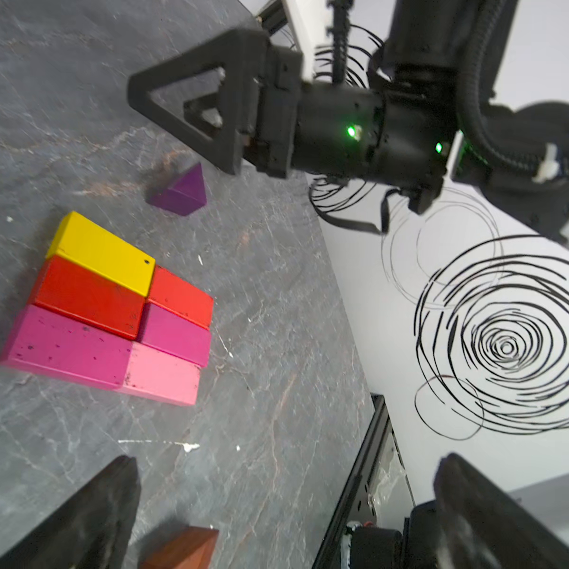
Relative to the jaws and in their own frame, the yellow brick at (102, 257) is 11.8 cm to the left, 1.2 cm up and 12.9 cm forward.
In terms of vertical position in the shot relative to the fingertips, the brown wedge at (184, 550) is further down.
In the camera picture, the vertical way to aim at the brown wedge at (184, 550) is down.
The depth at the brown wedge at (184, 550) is 19.9 cm.
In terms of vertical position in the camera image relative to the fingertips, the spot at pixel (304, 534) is further down.
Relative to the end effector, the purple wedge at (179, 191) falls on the left.
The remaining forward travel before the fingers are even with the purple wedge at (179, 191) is 20.4 cm.
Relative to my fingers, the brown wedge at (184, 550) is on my left.
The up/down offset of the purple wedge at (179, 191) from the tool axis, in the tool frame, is 3.6 cm up.
